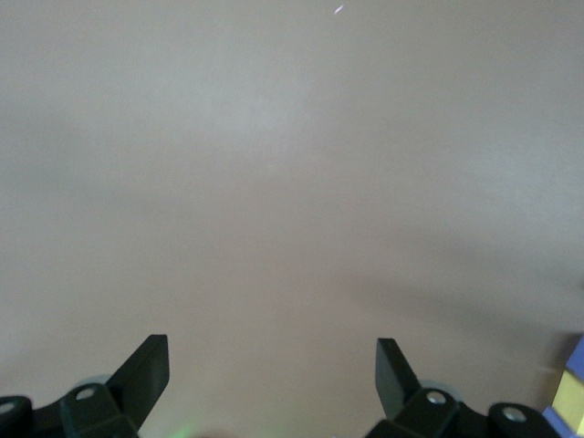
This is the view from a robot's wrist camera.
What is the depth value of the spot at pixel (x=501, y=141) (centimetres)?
50.0
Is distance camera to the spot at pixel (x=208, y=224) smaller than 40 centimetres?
No.
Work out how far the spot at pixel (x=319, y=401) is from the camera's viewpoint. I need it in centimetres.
60.7
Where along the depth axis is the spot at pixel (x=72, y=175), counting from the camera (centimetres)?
59.8
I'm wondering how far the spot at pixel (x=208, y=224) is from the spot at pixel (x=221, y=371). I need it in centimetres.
26.6
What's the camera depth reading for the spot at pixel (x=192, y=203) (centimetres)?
57.8
